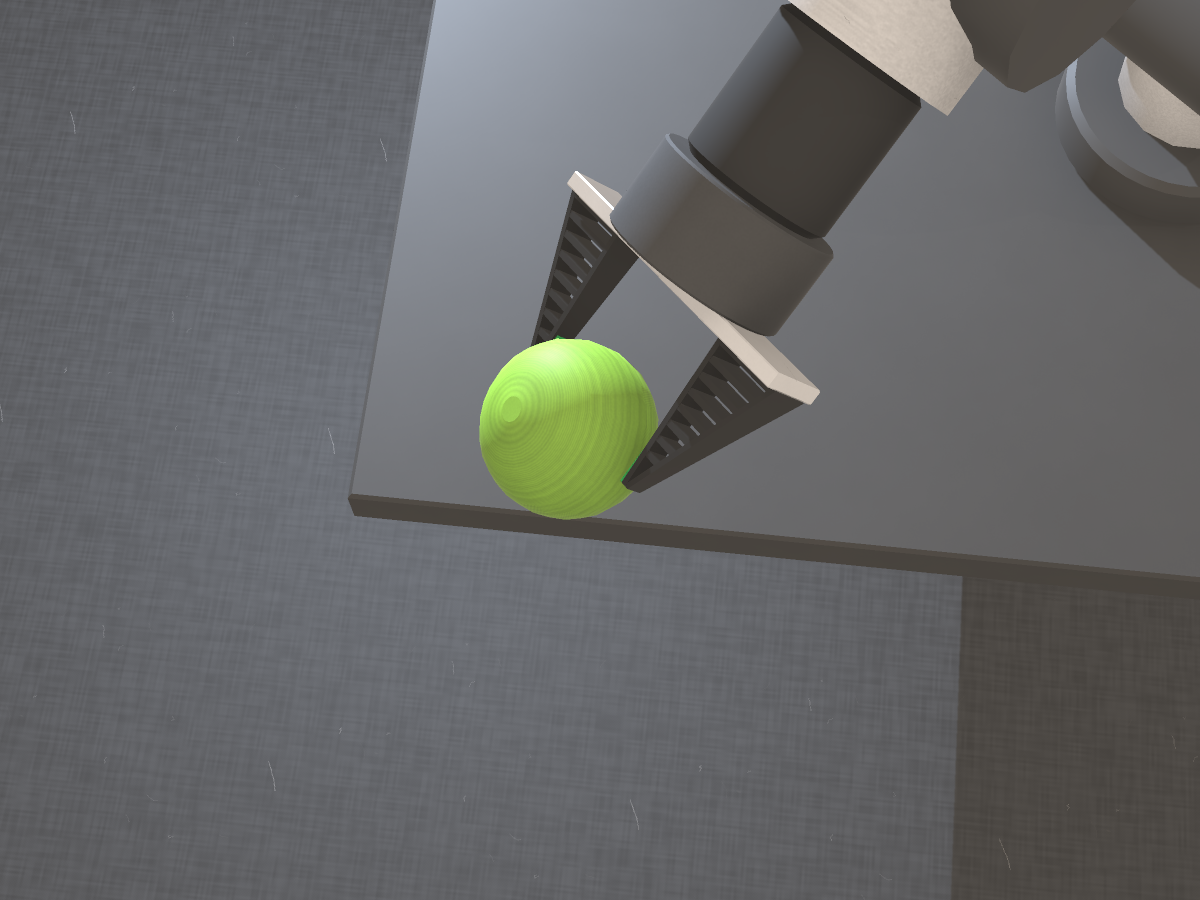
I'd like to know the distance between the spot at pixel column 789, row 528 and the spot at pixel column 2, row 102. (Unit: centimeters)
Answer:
roughly 152 cm
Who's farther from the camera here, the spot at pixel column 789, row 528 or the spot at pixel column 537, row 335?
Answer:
The spot at pixel column 789, row 528 is further away.
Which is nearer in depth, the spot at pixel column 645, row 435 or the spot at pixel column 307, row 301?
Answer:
It's the spot at pixel column 645, row 435.
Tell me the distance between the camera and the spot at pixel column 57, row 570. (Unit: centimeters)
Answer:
192 cm.
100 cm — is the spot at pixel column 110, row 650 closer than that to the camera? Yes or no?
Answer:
no
